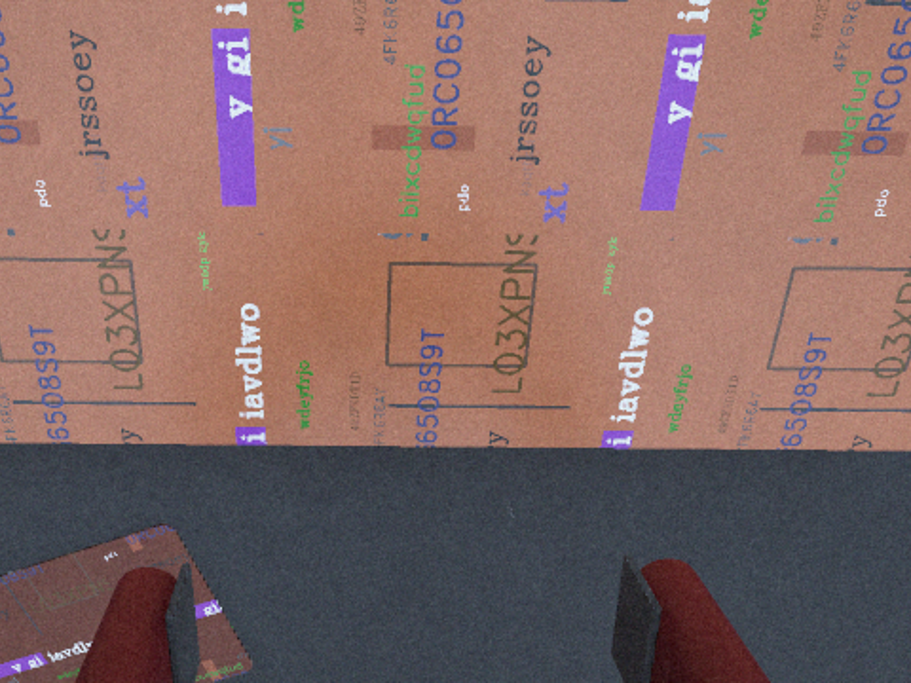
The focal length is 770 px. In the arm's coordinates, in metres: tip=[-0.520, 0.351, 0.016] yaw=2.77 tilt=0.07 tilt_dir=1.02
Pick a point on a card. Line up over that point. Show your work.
Card: at (55, 617)
Going straight down, the gripper lands at: (393, 455)
Offset right in the picture ≈ -0.091 m
Offset up in the picture ≈ -0.050 m
Picture right, in the arm's axes = (cos(yaw), sin(yaw)) = (cos(2.77), sin(2.77)) = (-0.932, 0.363)
Picture up, in the arm's axes = (-sin(yaw), cos(yaw)) = (-0.363, -0.932)
Move = offset right · picture right + offset up · picture up = -0.091 · (-0.932, 0.363) + (-0.050) · (-0.363, -0.932) = (0.103, 0.014) m
Target = tip + move = (-0.520, 0.351) + (0.103, 0.014) = (-0.417, 0.365) m
Distance to move = √(0.103² + 0.014²) = 0.104 m
Lined up to begin with (within 0.02 m)? 0.104 ≥ 0.02, so no
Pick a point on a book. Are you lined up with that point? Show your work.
Book: at (371, 221)
Going straight down, the gripper lands at: (393, 455)
Offset right in the picture ≈ -0.007 m
Offset up in the picture ≈ 0.064 m
Picture right, in the arm's axes = (cos(yaw), sin(yaw)) = (cos(2.77), sin(2.77)) = (-0.932, 0.363)
Picture up, in the arm's axes = (-sin(yaw), cos(yaw)) = (-0.363, -0.932)
Move = offset right · picture right + offset up · picture up = -0.007 · (-0.932, 0.363) + 0.064 · (-0.363, -0.932) = (-0.017, -0.062) m
Target = tip + move = (-0.520, 0.351) + (-0.017, -0.062) = (-0.537, 0.289) m
Distance to move = √((-0.017)² + (-0.062)²) = 0.064 m
Lined up (within 0.02 m)? 0.064 ≥ 0.02, so no
